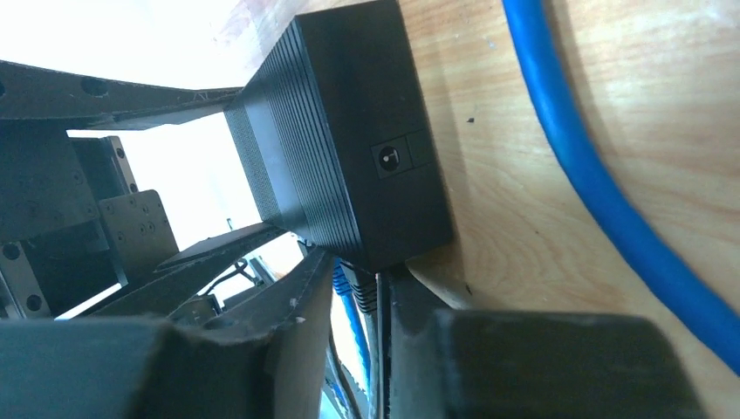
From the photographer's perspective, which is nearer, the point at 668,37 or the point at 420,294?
the point at 668,37

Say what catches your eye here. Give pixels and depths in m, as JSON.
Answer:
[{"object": "switch", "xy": [349, 157], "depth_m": 0.097}, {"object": "black plug", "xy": [366, 288], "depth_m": 0.151}]

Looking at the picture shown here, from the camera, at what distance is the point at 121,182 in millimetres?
197

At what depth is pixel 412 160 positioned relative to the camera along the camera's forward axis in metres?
0.101

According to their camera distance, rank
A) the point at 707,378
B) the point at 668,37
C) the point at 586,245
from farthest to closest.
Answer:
the point at 586,245 → the point at 668,37 → the point at 707,378

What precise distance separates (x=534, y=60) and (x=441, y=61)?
0.100 feet

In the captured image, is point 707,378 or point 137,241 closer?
point 707,378

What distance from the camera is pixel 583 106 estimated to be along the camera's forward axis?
64 mm

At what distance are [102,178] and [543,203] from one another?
8.23 inches

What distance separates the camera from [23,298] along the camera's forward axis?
0.438 feet

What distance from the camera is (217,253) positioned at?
18.3 cm

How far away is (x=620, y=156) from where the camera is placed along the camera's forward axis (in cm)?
6.2

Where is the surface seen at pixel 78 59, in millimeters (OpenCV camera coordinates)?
(-463, -237, 595)

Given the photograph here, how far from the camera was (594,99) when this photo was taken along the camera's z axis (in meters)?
0.062

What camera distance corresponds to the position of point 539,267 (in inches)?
3.39

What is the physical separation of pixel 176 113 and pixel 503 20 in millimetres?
159

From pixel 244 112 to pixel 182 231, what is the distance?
0.649 meters

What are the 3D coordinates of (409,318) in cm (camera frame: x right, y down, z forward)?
(0.9, 2.2, 7.5)
